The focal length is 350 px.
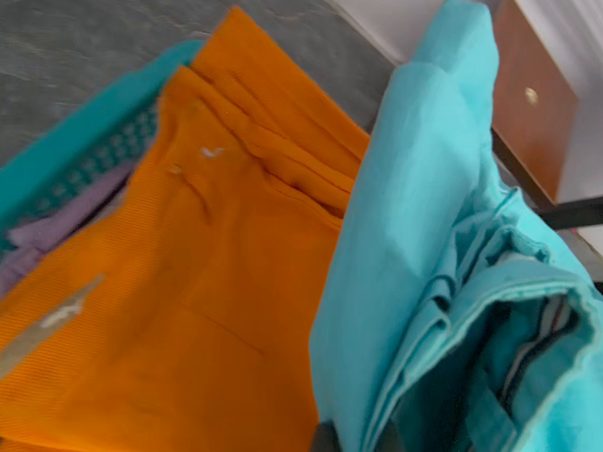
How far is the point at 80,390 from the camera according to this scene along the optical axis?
0.179 meters

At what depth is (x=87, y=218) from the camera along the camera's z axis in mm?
228

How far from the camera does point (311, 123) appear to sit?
254 millimetres

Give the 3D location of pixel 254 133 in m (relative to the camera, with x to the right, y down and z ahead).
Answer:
(-0.030, -0.059, 0.249)

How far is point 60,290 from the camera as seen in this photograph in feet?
0.591

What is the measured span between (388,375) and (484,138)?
0.085 metres

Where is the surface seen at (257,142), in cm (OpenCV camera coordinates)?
(-2.8, -5.3, 24.9)

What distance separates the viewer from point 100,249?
19.0 centimetres

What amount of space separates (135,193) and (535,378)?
0.643ft

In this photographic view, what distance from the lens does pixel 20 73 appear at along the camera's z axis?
30.1cm

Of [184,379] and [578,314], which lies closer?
[578,314]

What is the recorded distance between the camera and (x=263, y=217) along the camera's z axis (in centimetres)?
25.5

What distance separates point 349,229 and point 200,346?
0.161m

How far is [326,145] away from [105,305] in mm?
165

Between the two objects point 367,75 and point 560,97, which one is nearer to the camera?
point 560,97

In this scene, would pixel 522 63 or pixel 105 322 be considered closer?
pixel 105 322

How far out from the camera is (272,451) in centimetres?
21.5

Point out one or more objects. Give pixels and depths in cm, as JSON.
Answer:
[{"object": "lilac pants", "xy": [55, 225], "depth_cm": 21.6}]
